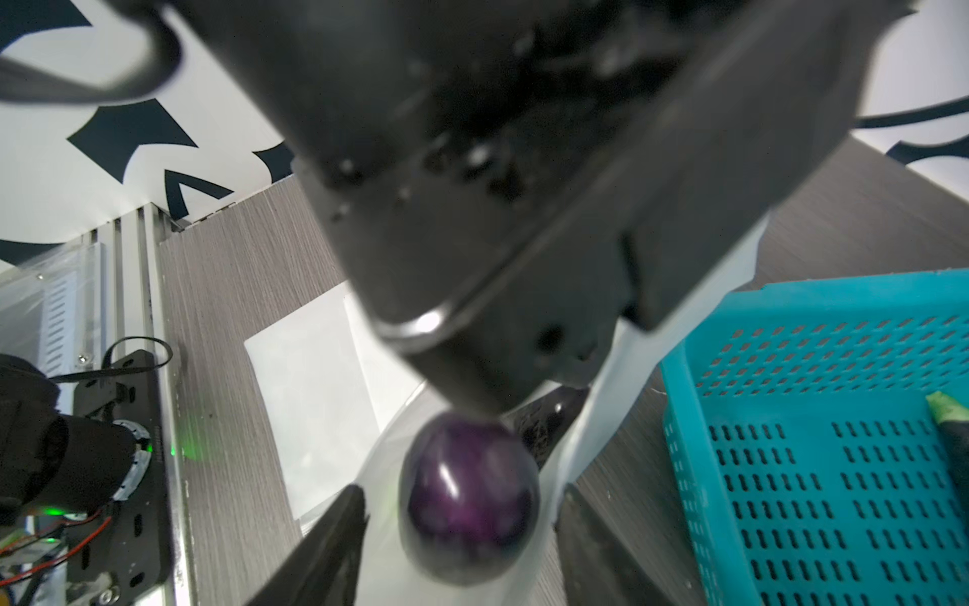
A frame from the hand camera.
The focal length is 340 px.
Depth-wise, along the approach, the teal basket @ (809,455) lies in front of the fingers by 11 cm.
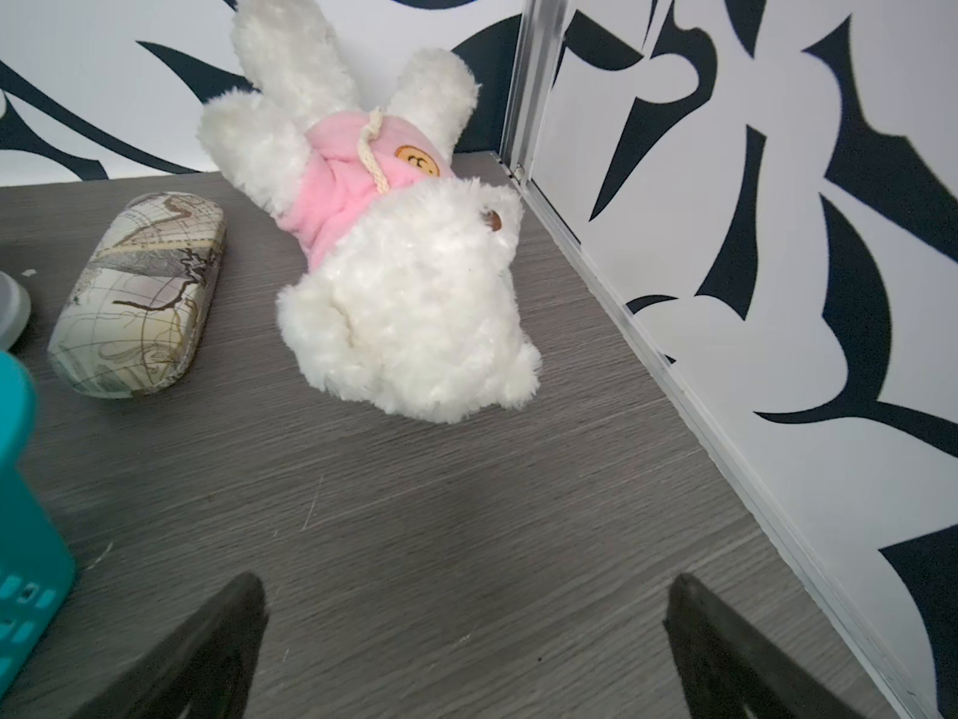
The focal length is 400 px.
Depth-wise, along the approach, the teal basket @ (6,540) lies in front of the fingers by 3 cm.
